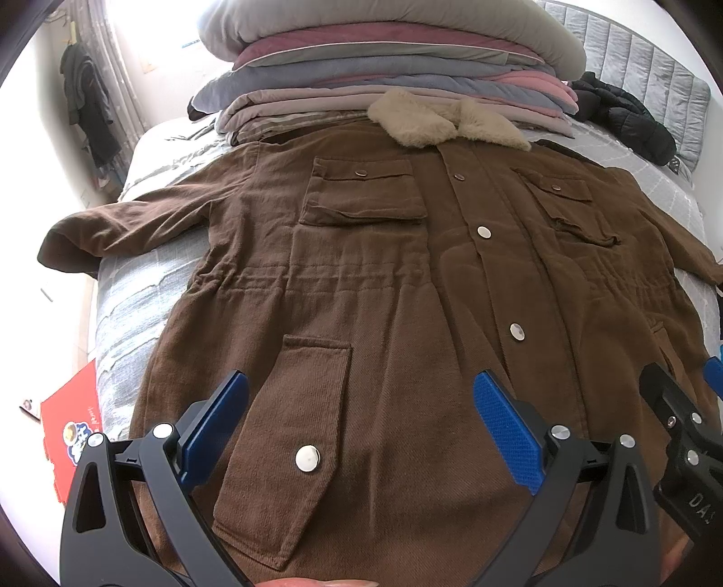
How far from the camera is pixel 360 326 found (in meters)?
0.189

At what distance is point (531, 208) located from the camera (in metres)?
0.267

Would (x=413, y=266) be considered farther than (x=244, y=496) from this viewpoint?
Yes

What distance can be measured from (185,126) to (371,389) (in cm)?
104.3

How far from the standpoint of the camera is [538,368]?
0.528ft

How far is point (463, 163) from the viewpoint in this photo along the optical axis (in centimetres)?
33.0

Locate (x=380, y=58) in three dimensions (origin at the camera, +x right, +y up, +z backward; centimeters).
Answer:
(4.3, 48.1, -40.8)

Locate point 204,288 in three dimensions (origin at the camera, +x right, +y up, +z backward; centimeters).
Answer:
(-12.6, 0.7, -20.0)

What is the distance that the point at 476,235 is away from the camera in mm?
243

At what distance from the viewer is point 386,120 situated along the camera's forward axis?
1.204 ft

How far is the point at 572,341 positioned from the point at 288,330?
21.8 centimetres

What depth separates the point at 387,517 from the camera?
0.104 metres

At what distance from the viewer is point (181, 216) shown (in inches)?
10.90

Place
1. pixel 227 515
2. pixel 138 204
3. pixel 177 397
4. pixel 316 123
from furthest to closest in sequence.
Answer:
pixel 316 123
pixel 138 204
pixel 177 397
pixel 227 515

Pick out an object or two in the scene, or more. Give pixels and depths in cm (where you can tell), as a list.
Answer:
- grey bed (131, 307): 21.9 cm
- red box (72, 429)
- flap pocket (298, 434): 13.5 cm
- large brown coat (384, 280): 21.5 cm
- beige fleece collar (448, 122): 36.0 cm

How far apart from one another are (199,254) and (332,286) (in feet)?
0.539

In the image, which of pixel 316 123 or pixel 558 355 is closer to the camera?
pixel 558 355

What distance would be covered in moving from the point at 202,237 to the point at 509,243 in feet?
1.071
